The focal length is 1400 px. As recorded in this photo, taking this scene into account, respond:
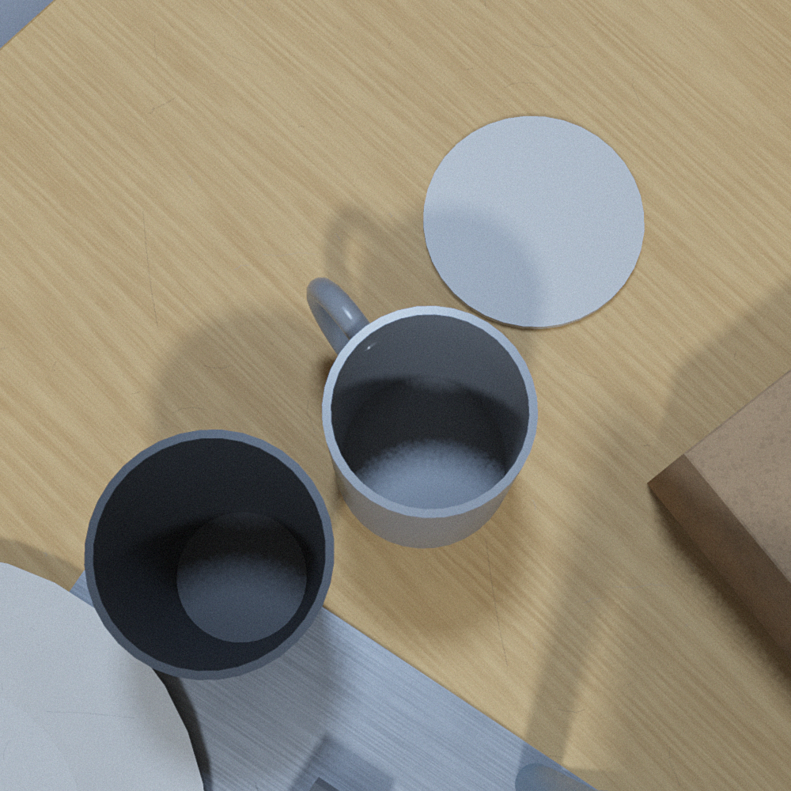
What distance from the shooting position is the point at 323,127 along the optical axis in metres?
0.63

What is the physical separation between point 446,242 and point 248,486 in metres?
0.15

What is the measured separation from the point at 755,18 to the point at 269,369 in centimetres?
27.2

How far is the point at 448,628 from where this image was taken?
58.2 cm

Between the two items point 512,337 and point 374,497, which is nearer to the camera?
point 374,497

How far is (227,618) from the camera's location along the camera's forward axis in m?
0.58

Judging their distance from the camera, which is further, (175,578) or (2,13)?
(2,13)

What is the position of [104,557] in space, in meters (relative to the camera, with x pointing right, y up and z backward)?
(-0.101, -0.056, -0.488)

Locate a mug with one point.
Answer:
(422, 417)

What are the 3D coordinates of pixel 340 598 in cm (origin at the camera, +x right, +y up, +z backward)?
(-2.3, -8.4, -58.4)

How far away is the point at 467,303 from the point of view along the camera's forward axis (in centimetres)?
60.6

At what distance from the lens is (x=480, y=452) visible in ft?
1.95

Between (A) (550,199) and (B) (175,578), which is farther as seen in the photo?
(A) (550,199)

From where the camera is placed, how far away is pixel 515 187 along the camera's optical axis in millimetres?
617

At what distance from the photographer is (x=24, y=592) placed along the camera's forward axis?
0.57 m

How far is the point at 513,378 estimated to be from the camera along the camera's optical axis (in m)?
0.51

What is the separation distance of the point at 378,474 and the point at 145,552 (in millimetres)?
108

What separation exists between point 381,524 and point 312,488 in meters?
0.07
